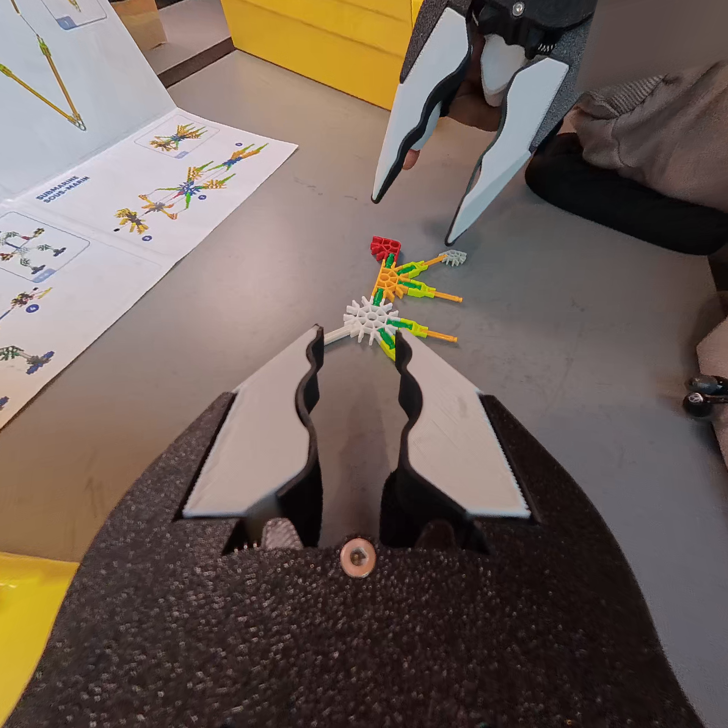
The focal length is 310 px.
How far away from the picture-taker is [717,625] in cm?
13.9

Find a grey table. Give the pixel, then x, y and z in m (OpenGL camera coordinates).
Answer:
[236,299], at (-0.089, 0.045, -0.212)

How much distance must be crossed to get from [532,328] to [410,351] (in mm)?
144

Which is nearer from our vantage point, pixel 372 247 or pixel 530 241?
pixel 372 247

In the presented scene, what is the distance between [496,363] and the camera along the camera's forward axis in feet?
0.661

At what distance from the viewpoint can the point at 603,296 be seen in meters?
0.239

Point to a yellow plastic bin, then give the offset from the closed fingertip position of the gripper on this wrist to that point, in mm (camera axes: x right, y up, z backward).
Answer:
(327, 43), offset (-42, 351, -196)

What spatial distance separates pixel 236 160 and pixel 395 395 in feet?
0.915

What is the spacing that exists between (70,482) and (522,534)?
198 mm

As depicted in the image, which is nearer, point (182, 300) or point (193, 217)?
point (182, 300)

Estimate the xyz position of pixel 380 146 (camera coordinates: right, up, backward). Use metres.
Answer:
(0.018, 0.231, -0.325)

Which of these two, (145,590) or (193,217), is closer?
(145,590)

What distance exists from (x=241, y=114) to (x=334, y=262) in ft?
0.812

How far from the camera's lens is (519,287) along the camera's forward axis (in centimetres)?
23.7

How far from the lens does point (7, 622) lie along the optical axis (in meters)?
0.121

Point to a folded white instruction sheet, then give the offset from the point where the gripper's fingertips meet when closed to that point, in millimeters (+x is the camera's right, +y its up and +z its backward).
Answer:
(130,220), offset (-185, 99, -89)

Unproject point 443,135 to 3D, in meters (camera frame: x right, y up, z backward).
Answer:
(0.090, 0.259, -0.347)

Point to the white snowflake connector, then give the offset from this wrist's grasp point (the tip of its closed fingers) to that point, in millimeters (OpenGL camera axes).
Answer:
[370, 320], offset (5, 16, -61)

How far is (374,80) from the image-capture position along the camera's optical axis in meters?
0.349

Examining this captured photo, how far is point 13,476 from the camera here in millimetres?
148

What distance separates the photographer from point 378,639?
43mm

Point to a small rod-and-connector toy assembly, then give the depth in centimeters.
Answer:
(394,291), 22.5 centimeters
